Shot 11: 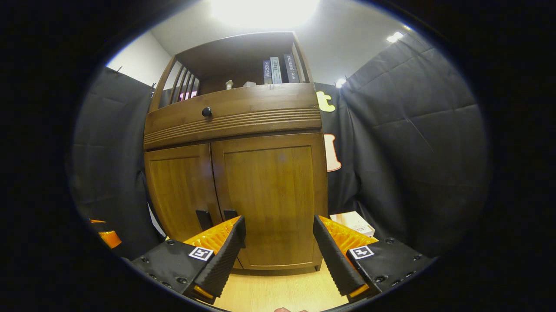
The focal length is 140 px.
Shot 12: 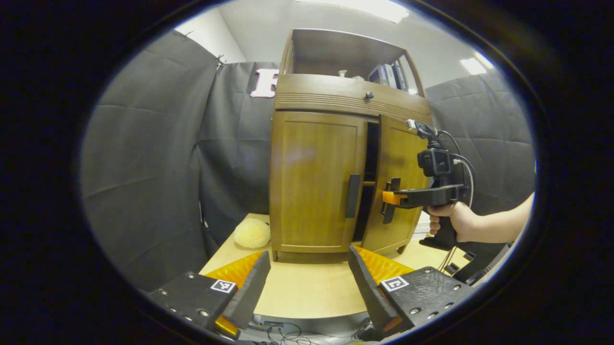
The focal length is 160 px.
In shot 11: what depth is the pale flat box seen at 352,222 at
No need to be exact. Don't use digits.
five hundred nineteen millimetres
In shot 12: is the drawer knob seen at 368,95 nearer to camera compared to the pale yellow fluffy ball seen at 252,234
yes
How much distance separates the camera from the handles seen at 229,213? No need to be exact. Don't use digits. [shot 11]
two hundred ninety-six millimetres
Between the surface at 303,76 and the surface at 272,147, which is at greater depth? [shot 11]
the surface at 303,76
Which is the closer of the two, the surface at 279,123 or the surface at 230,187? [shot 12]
the surface at 279,123
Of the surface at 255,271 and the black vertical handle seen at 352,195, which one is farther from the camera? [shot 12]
the black vertical handle seen at 352,195
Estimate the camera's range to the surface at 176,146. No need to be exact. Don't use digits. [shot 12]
seven hundred two millimetres
